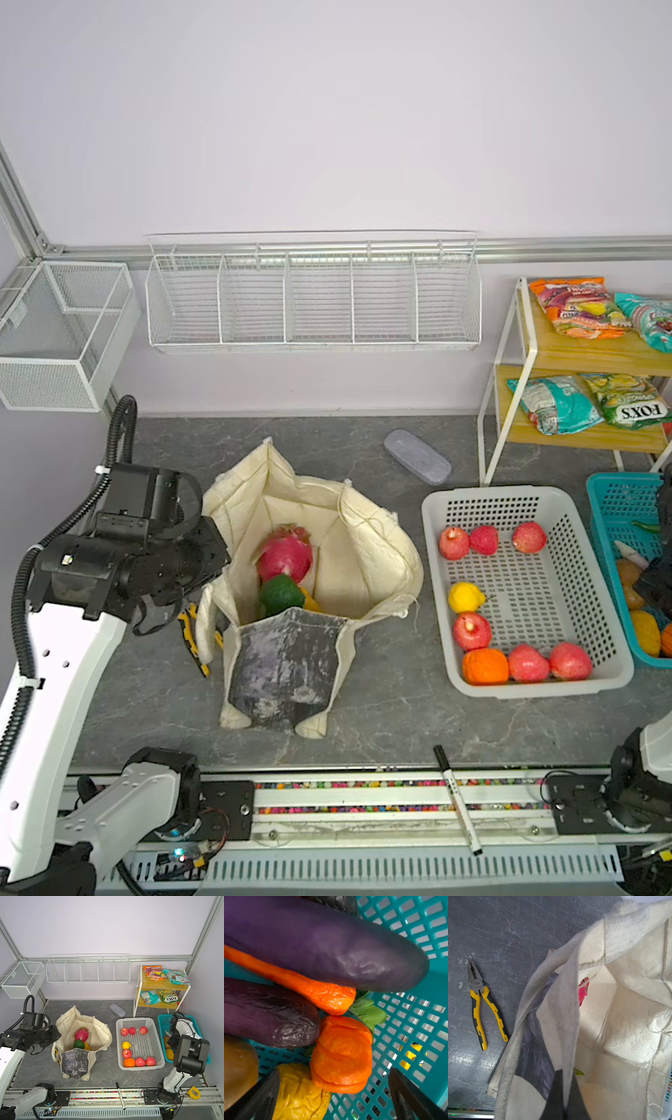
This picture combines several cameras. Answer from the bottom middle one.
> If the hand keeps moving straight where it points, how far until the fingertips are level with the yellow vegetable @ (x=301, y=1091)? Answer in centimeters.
In the gripper's forward direction, the gap from the tips to the yellow vegetable @ (x=301, y=1091) measures 0.5 centimeters.
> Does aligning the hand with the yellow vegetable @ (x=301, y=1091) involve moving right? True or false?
False.
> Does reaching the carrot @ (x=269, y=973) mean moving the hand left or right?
In the photo, the carrot @ (x=269, y=973) is found to the left of the gripper.
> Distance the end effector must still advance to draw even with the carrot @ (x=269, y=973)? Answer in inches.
Ignoring sideways offset, the carrot @ (x=269, y=973) is ahead of the fingertips along the gripper's axis by 1.2 inches.
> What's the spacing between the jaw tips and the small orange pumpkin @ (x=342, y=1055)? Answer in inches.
The straight-line distance between the gripper tips and the small orange pumpkin @ (x=342, y=1055) is 0.6 inches.
